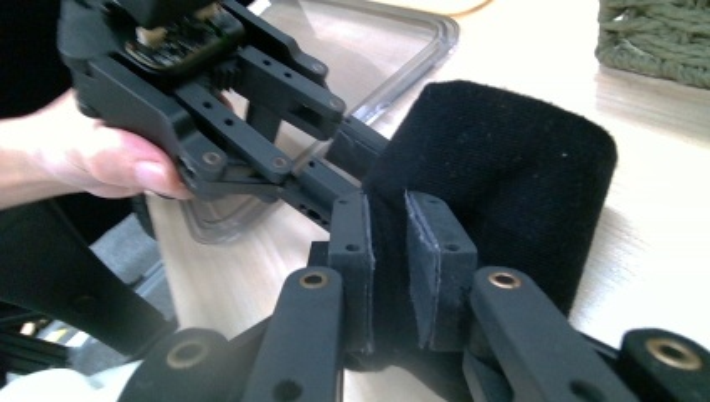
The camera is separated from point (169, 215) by 24 cm.
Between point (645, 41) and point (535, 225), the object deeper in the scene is point (645, 41).
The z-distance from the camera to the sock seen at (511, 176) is 9 cm.
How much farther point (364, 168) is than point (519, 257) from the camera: 7 cm.
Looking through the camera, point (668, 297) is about 10 cm away.
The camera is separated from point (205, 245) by 21 cm.
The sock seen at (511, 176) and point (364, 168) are 8 cm apart.
